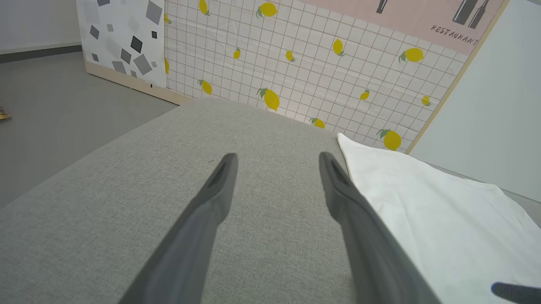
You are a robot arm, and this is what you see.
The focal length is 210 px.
the spot at pixel (361, 258) z distance from camera: 2.5 inches
the spot at pixel (419, 40) to the spot at pixel (361, 258) straight line: 37.9 inches
sensor-to-spot at pixel (332, 162) distance: 4.0 inches
the spot at pixel (364, 60) z distance from camera: 32.5 inches
the spot at pixel (94, 120) depth beyond the spot at pixel (419, 40): 6.1 inches
the spot at pixel (470, 264) distance from lens: 9.6 inches
distance camera to the spot at pixel (162, 145): 12.7 inches
